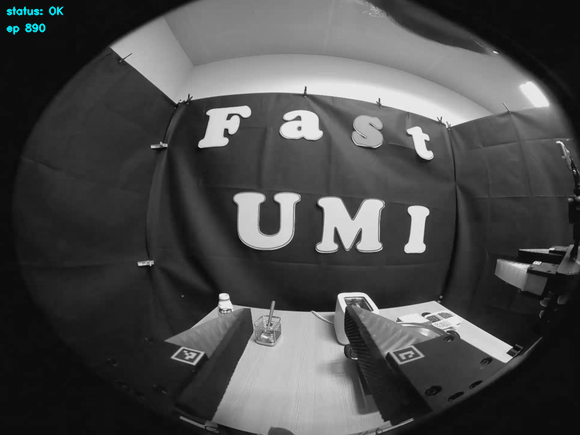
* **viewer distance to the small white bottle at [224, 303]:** 58.4 centimeters
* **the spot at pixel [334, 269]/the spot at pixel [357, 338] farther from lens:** the spot at pixel [334, 269]
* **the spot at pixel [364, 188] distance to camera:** 95.4 centimeters
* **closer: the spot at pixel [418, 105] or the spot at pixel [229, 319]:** the spot at pixel [229, 319]
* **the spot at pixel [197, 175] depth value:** 95.2 centimeters
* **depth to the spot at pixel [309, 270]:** 94.6 centimeters
